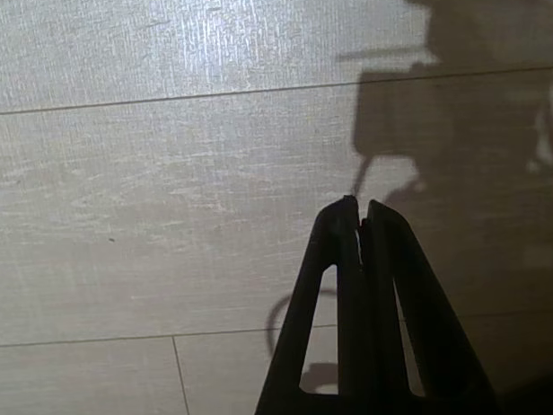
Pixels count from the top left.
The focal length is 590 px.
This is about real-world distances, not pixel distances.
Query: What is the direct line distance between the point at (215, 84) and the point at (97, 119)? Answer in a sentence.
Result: A string stretched from the point at (215, 84) to the point at (97, 119) would measure 91 mm.
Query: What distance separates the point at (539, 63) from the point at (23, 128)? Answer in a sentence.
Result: The distance from the point at (539, 63) to the point at (23, 128) is 376 mm.
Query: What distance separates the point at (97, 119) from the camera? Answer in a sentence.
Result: The distance between the lens and the point at (97, 119) is 439 mm.
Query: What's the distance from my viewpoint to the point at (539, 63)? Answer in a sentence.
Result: The point at (539, 63) is at a depth of 405 mm.
